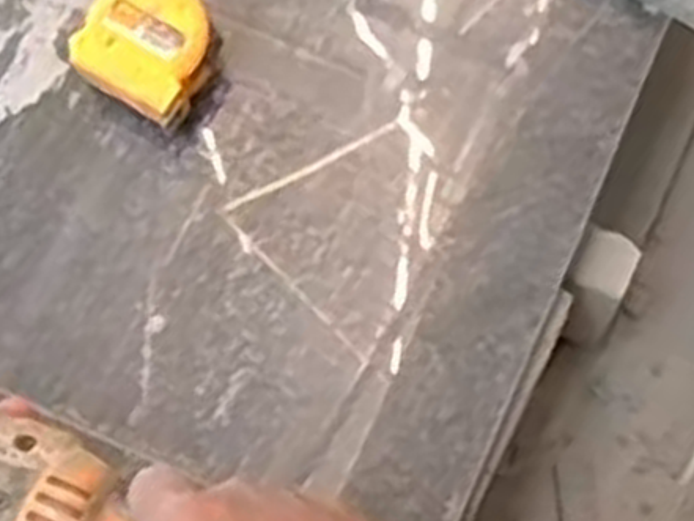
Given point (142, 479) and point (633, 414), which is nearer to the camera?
point (142, 479)

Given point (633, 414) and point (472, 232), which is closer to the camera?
point (472, 232)

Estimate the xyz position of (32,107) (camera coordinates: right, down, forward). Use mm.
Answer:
(-146, -70, 593)

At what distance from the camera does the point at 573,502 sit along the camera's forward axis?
0.678 metres

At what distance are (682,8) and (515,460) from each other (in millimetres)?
252

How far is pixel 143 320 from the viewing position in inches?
22.12

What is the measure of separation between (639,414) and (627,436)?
0.049ft

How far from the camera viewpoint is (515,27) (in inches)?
23.87

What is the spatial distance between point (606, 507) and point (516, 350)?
6.73 inches

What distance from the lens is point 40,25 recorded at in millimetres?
606

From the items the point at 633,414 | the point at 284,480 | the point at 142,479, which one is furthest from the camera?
the point at 633,414

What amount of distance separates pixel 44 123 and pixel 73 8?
0.195 feet

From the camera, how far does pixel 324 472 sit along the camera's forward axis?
53.7 cm

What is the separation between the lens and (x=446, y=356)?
552 mm

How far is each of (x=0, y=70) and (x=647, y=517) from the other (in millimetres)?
407

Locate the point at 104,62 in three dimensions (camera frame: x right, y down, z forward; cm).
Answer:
(-10.8, -8.8, 57.1)

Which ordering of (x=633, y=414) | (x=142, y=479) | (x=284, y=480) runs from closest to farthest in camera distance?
(x=142, y=479) → (x=284, y=480) → (x=633, y=414)

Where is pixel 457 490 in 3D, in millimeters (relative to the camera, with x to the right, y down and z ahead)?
(48, 99, 535)

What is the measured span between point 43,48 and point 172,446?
20.1 centimetres

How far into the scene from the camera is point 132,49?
57.1 cm

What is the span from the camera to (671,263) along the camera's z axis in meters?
0.729

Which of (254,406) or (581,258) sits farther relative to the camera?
(581,258)

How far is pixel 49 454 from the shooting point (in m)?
0.469
